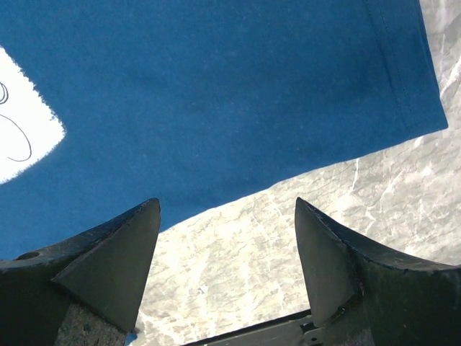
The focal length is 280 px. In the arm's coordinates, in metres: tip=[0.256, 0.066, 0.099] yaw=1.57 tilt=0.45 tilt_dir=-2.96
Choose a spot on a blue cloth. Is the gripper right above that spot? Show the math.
Blue cloth: pixel (191, 104)
Going straight down, the gripper lands at: (240, 148)
Gap right in the image ≈ -0.038 m
Gap up in the image ≈ 0.035 m
Image right, in the arm's axes = (cos(yaw), sin(yaw)) = (cos(1.57), sin(1.57)) = (0.001, 1.000)
Image up, in the arm's axes = (-sin(yaw), cos(yaw)) = (-1.000, 0.001)
Move = gap right * image right + gap up * image up = -0.038 * (0.001, 1.000) + 0.035 * (-1.000, 0.001) = (-0.035, -0.038) m
Target = tip + move = (0.256, 0.066) + (-0.035, -0.038) = (0.221, 0.028) m
Length of the move = sqrt((-0.035)^2 + (-0.038)^2) = 0.052 m
Lined up (within 0.02 m)? 0.052 >= 0.02, so no
